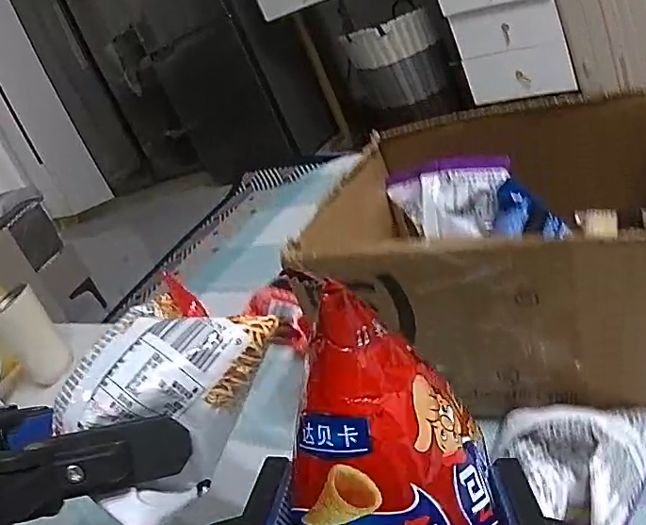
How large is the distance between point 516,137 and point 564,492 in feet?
0.79

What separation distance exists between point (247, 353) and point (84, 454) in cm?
5.7

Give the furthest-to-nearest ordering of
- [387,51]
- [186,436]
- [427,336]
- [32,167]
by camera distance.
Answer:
[32,167]
[387,51]
[427,336]
[186,436]

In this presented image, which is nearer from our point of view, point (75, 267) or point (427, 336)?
point (427, 336)

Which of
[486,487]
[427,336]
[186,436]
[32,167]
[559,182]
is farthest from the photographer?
[32,167]

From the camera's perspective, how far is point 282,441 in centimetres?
34.0

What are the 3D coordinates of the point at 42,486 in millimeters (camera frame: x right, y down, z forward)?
(-76, 56, 133)

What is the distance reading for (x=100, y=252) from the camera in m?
2.75

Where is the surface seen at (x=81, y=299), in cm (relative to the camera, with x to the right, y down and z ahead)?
(-90.1, 11.5, 202.2)

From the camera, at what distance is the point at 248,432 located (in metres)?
0.36

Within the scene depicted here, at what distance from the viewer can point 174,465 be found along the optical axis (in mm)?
152

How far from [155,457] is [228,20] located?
2.28m

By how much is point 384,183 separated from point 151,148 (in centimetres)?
278.7

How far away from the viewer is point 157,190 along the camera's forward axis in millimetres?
3112

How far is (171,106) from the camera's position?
2636 mm

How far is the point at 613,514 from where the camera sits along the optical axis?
0.17 meters

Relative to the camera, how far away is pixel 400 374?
102 millimetres

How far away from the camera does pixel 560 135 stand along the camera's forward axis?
341mm

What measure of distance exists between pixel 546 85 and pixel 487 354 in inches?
72.12

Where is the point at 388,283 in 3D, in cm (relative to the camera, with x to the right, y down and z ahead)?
(2.9, 0.9, 25.6)

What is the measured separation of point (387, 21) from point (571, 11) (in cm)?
66.7

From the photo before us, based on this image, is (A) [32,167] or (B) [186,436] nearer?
(B) [186,436]
